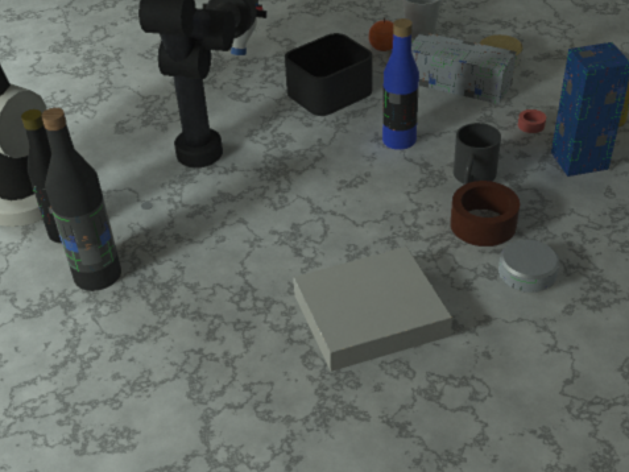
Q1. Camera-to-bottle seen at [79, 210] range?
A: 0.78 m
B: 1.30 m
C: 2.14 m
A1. B: 1.30 m

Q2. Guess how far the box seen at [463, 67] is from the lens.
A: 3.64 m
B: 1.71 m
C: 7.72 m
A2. B: 1.71 m

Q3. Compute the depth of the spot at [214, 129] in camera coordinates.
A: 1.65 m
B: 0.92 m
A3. A: 1.65 m

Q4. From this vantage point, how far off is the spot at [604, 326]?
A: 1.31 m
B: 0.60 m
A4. A: 1.31 m

